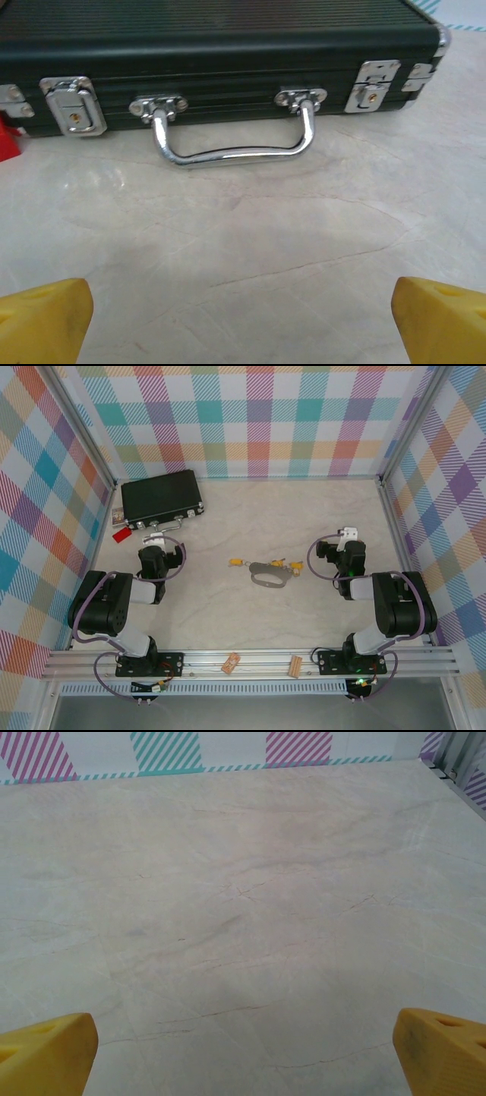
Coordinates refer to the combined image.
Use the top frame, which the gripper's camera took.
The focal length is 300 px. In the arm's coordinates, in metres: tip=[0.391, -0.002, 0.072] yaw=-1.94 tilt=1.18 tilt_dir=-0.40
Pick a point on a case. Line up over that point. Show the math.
Case: pixel (228, 45)
Where the gripper would land: (232, 340)
Error right in the picture: about -0.007 m
Error up in the picture: about 0.140 m
Picture right, in the arm's axes = (cos(yaw), sin(yaw)) = (cos(-1.94), sin(-1.94)) = (-0.361, -0.933)
Picture up, in the arm's axes = (-sin(yaw), cos(yaw)) = (0.933, -0.361)
Move = error right * picture right + error up * picture up = -0.007 * (-0.361, -0.933) + 0.140 * (0.933, -0.361) = (0.133, -0.044) m
Target = tip + move = (0.391, -0.002) + (0.133, -0.044) = (0.524, -0.046) m
Length of the move = sqrt(0.133^2 + (-0.044)^2) = 0.140 m
Lined up before the move (within 0.02 m)? 0.140 >= 0.02, so no
